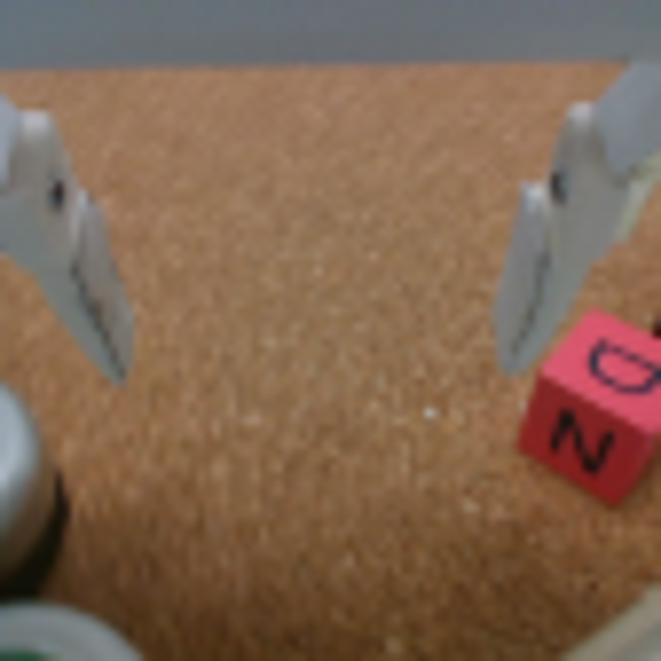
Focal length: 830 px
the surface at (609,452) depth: 232 mm.
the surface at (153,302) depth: 292 mm.
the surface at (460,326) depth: 291 mm.
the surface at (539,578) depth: 225 mm.
